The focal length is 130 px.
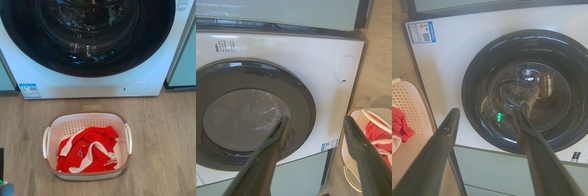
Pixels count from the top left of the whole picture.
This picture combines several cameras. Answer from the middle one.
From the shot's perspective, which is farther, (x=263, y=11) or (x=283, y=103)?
(x=283, y=103)

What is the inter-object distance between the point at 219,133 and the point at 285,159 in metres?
0.337

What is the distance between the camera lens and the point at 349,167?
51.0 centimetres

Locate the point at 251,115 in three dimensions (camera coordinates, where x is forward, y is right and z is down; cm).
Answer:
(55.1, -16.2, 6.8)

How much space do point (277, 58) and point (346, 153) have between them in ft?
1.539

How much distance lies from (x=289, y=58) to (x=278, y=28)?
3.73 inches

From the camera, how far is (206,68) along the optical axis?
1.270 ft

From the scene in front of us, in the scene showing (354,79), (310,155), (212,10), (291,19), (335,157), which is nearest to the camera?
(212,10)

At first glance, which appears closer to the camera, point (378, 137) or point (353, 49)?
point (378, 137)

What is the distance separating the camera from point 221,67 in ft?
1.270

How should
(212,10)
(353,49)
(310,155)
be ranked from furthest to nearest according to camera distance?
(310,155), (353,49), (212,10)

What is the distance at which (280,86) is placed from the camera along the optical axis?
466mm

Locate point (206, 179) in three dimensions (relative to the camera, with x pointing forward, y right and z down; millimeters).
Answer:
(643, -385, 362)

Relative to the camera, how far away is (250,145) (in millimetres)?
604

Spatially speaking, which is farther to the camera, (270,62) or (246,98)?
(246,98)

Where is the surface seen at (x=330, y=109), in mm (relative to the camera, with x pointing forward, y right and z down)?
(617, 171, 56)

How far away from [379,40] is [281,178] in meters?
0.855

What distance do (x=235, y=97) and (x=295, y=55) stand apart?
0.247m

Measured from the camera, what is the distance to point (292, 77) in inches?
17.64

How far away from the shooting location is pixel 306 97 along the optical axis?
1.660 ft

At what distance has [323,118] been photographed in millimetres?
631

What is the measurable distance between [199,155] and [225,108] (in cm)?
20.0

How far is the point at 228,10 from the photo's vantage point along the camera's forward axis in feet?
1.236
